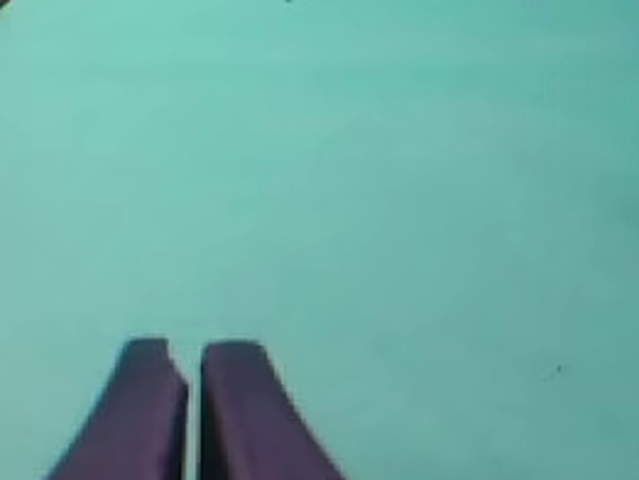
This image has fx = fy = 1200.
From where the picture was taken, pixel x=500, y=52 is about 399 millimetres away.
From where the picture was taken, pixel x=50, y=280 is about 311 millimetres away.
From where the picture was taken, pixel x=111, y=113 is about 361 millimetres away.
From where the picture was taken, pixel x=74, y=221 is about 326 millimetres away.
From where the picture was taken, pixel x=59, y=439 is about 277 millimetres away.
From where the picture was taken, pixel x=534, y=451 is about 288 millimetres away.
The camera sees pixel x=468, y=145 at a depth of 363 millimetres.
